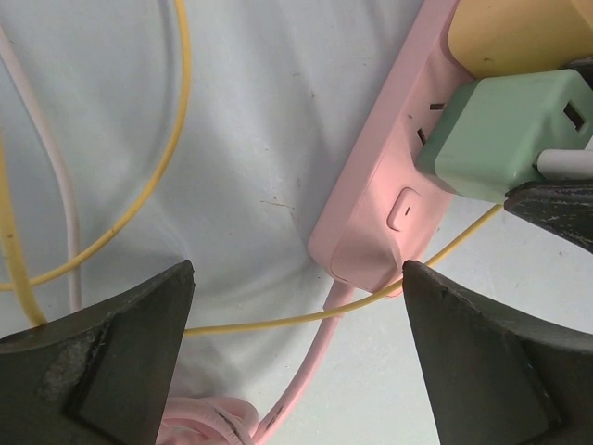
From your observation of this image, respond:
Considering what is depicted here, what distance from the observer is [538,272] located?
233mm

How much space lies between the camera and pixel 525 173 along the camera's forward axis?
10.8 cm

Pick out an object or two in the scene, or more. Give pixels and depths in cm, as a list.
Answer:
- pink power strip (371, 222): 14.8 cm

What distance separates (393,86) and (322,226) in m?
0.065

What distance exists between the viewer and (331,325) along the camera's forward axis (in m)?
0.179

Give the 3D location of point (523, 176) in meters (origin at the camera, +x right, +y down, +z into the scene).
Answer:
(0.069, -0.013, 0.108)

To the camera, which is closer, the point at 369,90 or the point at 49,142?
the point at 49,142

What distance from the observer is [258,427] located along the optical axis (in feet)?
0.556

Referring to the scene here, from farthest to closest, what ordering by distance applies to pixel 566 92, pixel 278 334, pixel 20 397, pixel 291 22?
pixel 278 334, pixel 291 22, pixel 566 92, pixel 20 397

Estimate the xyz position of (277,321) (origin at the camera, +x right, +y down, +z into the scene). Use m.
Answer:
(-0.009, 0.049, 0.173)

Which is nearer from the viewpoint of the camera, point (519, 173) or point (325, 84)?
point (519, 173)

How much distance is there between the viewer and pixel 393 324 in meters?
0.200

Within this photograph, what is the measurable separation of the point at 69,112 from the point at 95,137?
0.011 metres

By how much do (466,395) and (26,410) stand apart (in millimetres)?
94

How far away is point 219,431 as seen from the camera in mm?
149

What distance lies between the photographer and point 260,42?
141mm

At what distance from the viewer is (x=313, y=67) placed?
0.495ft

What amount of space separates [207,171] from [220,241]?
3.0 centimetres
